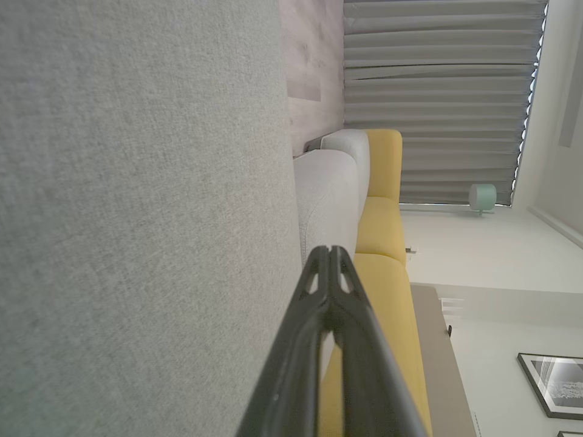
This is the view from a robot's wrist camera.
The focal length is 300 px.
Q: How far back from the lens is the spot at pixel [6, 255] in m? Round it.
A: 0.1
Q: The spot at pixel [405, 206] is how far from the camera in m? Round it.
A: 3.4
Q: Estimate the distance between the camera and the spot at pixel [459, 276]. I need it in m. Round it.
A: 1.9
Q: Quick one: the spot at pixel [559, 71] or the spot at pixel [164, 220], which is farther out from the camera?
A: spot at pixel [559, 71]
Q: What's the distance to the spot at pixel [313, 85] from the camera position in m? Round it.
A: 2.0
